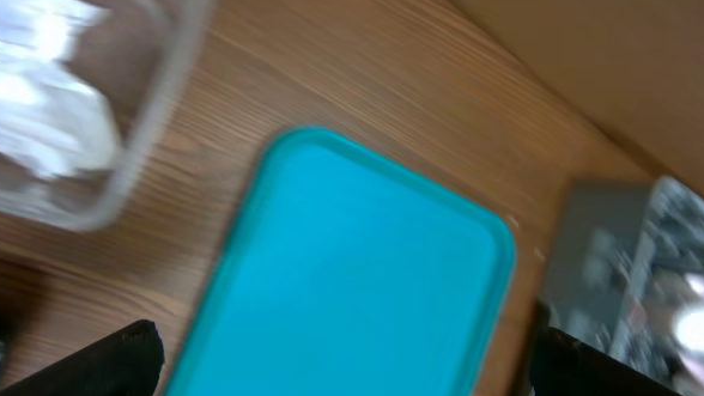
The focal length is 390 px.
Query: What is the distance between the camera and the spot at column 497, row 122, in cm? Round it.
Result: roughly 45 cm
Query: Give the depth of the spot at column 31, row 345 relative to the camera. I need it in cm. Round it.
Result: roughly 27 cm
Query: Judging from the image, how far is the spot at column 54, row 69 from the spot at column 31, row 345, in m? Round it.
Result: roughly 0.19 m
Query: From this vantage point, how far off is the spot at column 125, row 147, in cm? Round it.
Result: roughly 29 cm
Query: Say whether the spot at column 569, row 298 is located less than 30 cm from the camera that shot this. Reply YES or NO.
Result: NO
